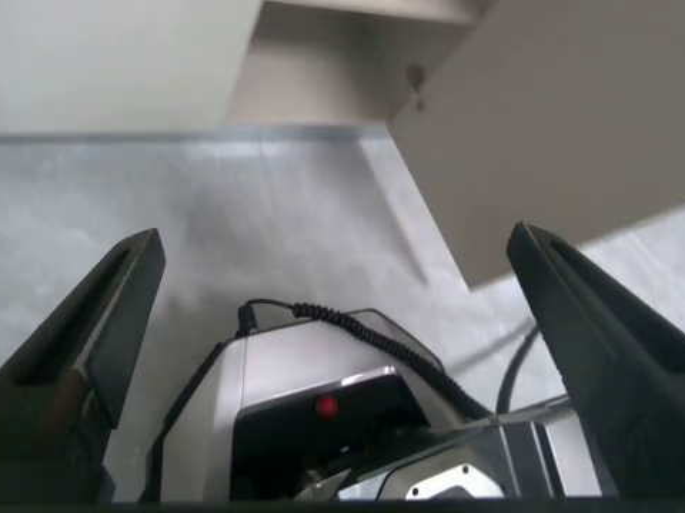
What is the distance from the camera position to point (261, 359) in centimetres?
60.1

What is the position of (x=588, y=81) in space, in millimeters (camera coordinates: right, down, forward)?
(316, -226, 629)

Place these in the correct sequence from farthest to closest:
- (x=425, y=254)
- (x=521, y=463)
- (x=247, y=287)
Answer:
(x=425, y=254)
(x=247, y=287)
(x=521, y=463)

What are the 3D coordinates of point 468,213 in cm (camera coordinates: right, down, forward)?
(22.4, -7.8, 85.9)

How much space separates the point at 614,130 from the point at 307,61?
573 mm

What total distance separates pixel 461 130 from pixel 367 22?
34.8 cm

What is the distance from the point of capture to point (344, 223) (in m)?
1.030

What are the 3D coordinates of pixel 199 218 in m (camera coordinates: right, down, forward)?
(-0.278, -0.073, 0.883)

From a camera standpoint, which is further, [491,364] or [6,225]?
[491,364]

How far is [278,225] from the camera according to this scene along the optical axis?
955mm

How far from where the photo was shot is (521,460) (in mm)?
473

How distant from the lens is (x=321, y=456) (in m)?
0.591

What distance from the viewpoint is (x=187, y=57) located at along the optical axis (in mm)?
649

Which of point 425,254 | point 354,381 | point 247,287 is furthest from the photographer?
point 425,254

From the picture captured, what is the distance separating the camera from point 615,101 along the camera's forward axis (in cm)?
60.9

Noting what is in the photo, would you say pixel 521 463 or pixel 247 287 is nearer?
pixel 521 463

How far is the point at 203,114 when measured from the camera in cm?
78.7

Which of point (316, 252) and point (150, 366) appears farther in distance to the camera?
point (316, 252)

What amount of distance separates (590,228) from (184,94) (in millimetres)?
634

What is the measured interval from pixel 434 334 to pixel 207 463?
617mm

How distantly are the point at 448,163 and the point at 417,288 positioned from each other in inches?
12.06

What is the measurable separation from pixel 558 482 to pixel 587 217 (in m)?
0.377

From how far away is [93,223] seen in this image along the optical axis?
0.790 metres
